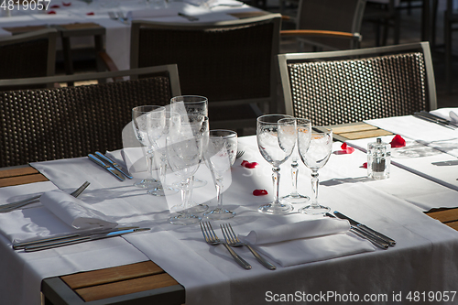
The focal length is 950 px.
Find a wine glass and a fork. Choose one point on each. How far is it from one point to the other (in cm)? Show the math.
Wine glass: at (191, 109), depth ≈ 186.9 cm
Fork: at (238, 243), depth ≈ 146.1 cm
Gap in the image plane ≈ 24.1 cm
Depth gap = 186.9 - 146.1 = 40.8 cm
Distance = sqrt(gap in the image plane^2 + depth gap^2) = sqrt(24.1^2 + 40.8^2) = 47.4 cm
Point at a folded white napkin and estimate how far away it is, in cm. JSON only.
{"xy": [307, 241], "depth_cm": 146.5}
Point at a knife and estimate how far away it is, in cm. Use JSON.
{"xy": [80, 239], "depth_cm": 148.0}
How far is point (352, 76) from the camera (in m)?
2.441
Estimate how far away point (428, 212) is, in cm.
159.4
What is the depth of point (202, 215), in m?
1.579
